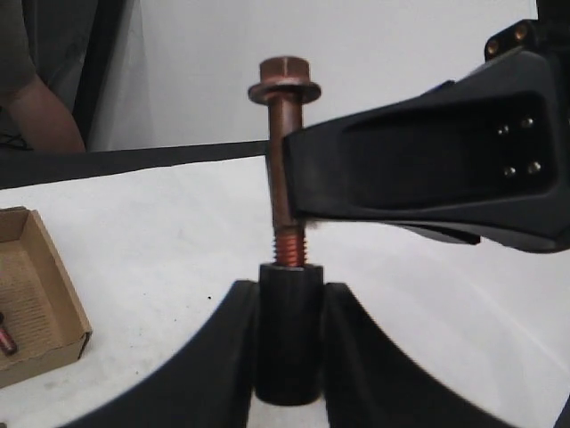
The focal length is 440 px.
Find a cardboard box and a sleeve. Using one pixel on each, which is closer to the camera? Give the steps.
Cardboard box: pixel (64, 290), depth ≈ 38.8 cm
Sleeve: pixel (289, 320), depth ≈ 10.9 cm
Comparison: 10.9 < 38.8
Closer: sleeve
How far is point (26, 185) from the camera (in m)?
0.509
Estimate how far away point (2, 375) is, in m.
0.328
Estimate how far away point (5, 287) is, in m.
0.402
